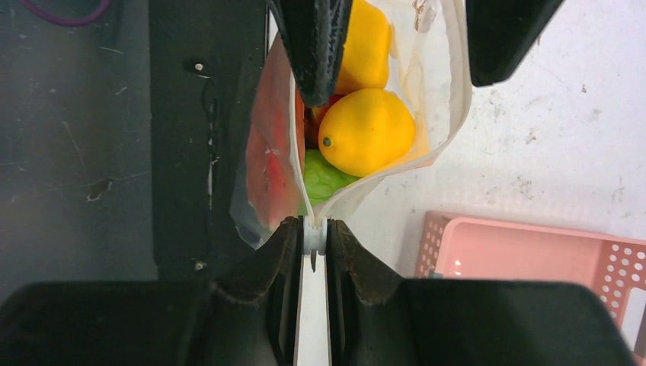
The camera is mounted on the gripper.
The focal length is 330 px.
- deeper of pixel x=36, y=219 and pixel x=263, y=347: Pixel x=36, y=219
- pixel x=640, y=104 depth from viewpoint: 447 millimetres
- closer one (pixel x=27, y=189, pixel x=633, y=142): Pixel x=27, y=189
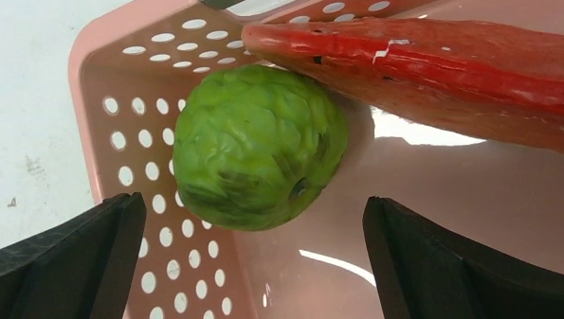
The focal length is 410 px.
- deeper of pixel x=534, y=98 and pixel x=426, y=38: Pixel x=426, y=38
- pixel x=325, y=284 depth from viewpoint: 210 millimetres
- closer one (pixel x=84, y=10, pixel x=253, y=143): Pixel x=253, y=143
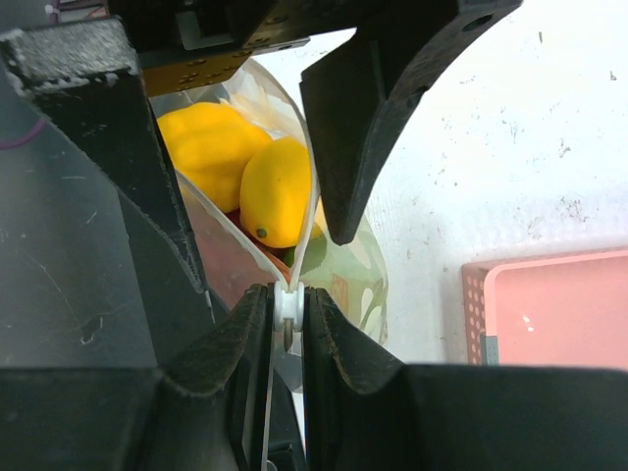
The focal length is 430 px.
- deeper of pixel x=331, y=150 and pixel x=289, y=404: Pixel x=289, y=404
- pixel x=209, y=145 depth from viewpoint: 262 millimetres
- closer one (pixel x=349, y=167, pixel x=463, y=89): Pixel x=349, y=167
